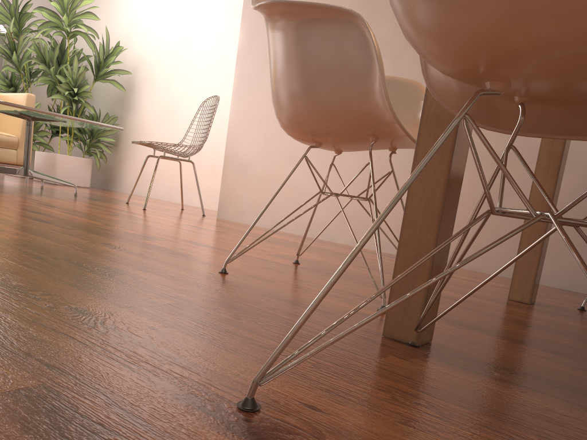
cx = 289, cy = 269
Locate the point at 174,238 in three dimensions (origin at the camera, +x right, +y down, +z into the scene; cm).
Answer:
(-48, -13, 211)

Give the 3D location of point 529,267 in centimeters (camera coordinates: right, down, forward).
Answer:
(82, 0, 172)

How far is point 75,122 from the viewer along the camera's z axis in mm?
3681

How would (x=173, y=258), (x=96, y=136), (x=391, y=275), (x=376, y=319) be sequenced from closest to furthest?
(x=376, y=319) → (x=173, y=258) → (x=391, y=275) → (x=96, y=136)

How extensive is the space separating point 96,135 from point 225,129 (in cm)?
169

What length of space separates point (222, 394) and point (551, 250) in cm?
220

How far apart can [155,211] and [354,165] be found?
1401 mm

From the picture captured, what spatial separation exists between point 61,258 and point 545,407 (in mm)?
1160

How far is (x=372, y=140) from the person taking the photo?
4.52 ft

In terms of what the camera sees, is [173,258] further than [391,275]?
No

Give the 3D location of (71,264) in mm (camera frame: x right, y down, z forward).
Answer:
(-549, -12, 1274)

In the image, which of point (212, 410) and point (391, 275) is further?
point (391, 275)

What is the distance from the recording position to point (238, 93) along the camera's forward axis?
3.54m

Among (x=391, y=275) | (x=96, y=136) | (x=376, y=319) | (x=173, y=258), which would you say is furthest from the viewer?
(x=96, y=136)

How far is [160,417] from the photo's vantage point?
0.54 m

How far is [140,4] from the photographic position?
17.4 ft

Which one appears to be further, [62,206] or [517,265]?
[62,206]

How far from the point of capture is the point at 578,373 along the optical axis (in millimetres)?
953

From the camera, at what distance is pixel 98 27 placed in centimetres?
578

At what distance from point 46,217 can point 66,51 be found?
3977mm

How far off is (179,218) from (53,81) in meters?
3.39

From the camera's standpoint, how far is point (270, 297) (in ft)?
4.04

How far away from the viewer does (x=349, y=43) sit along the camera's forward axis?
122cm
